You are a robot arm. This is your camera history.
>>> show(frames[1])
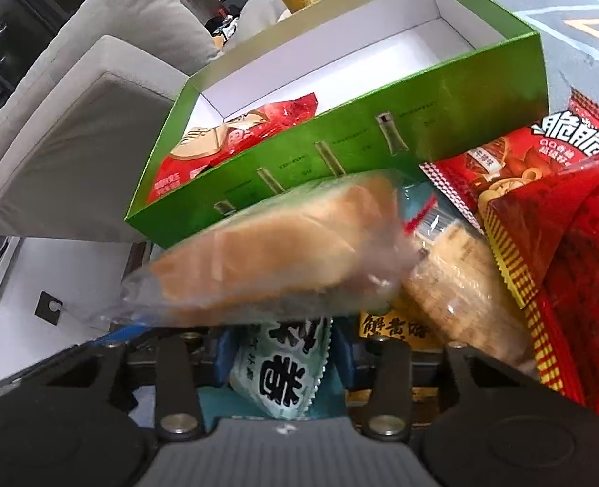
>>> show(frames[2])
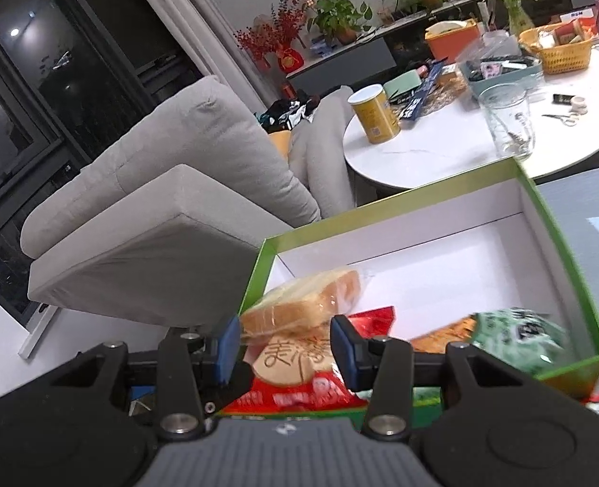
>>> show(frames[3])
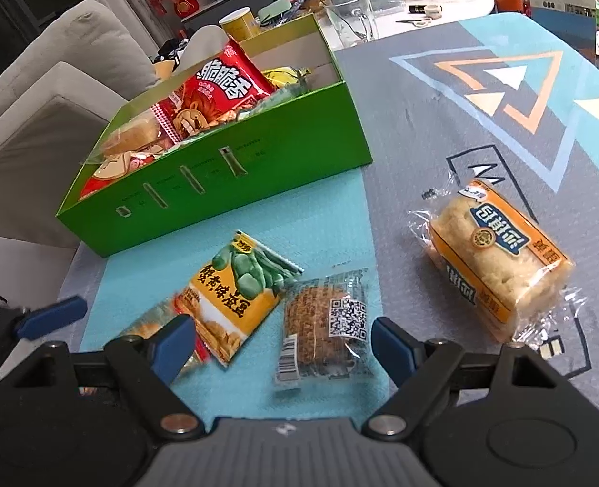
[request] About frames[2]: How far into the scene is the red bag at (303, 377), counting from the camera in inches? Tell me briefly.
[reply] The red bag at (303, 377) appears at a camera distance of 9 inches.
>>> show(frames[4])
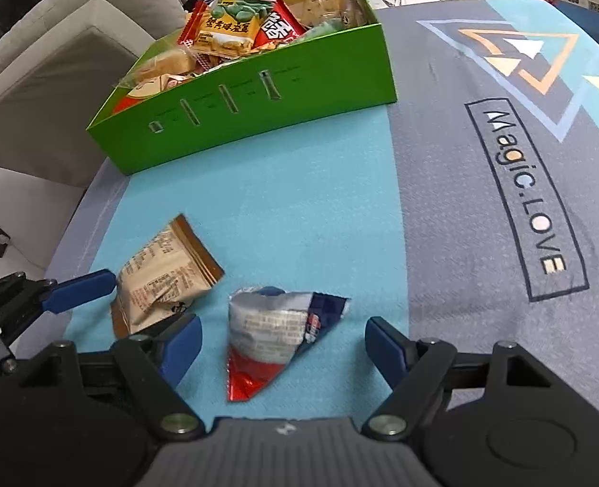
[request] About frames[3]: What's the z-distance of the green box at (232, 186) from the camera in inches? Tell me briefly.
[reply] The depth of the green box at (232, 186) is 10 inches.
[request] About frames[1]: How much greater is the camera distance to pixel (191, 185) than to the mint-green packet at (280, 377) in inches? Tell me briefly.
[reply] Depth-wise, pixel (191, 185) exceeds the mint-green packet at (280, 377) by 3 inches.
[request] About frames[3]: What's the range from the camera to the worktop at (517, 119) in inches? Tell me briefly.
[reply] The distance from the camera to the worktop at (517, 119) is 9 inches.
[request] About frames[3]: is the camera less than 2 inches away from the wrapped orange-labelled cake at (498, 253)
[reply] no
